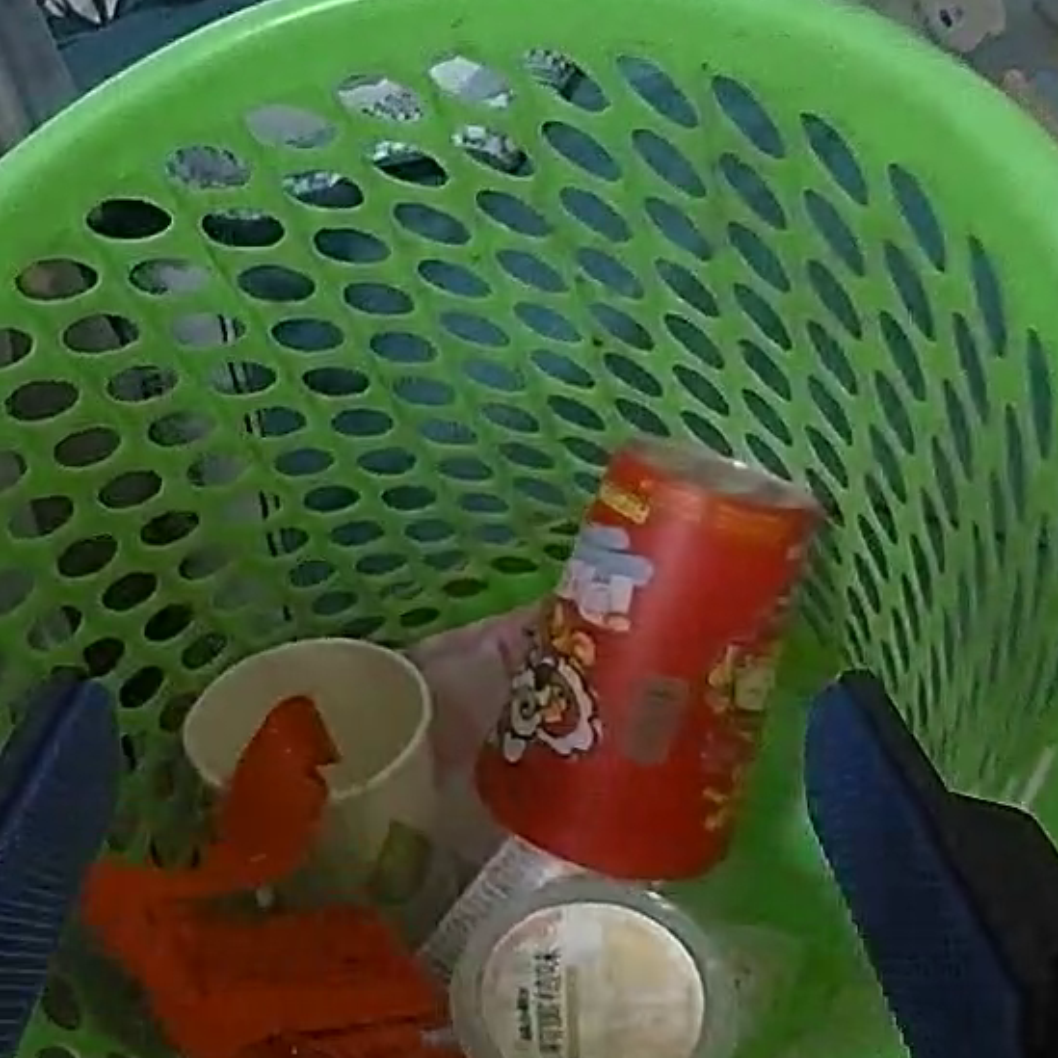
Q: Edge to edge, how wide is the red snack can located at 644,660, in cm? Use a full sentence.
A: The width of the red snack can located at 644,660 is 6.4 cm.
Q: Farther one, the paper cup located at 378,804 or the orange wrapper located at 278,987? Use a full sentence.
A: Ranking the paper cup located at 378,804 and the orange wrapper located at 278,987 by depth, the farther comes out as the paper cup.
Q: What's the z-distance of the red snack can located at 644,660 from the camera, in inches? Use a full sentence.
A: Measured from the camera, the red snack can located at 644,660 is 11.2 in away.
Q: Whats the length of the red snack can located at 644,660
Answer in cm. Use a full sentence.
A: The overall length of the red snack can located at 644,660 works out to 11.1 cm.
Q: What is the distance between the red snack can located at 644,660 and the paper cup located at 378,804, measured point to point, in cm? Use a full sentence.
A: distance from the red snack can located at 644,660 to the paper cup located at 378,804 is roughly 7.9 cm
